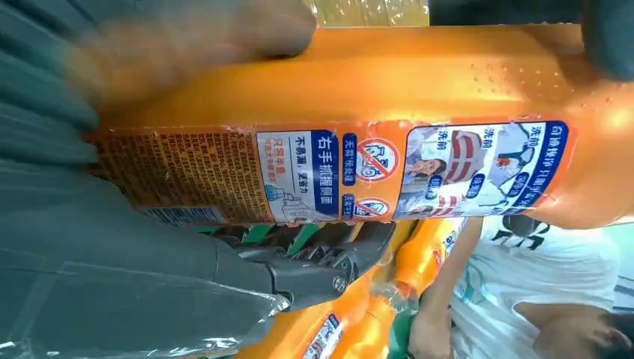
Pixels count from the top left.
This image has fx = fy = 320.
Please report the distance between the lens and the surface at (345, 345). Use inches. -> 14.0 in.
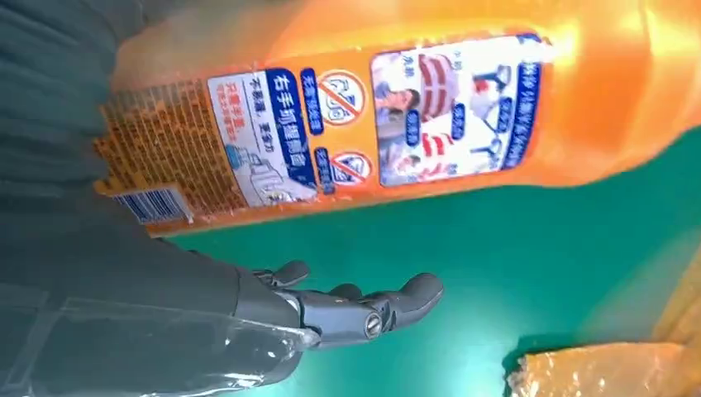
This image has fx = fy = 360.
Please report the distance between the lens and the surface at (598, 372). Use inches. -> 11.1 in.
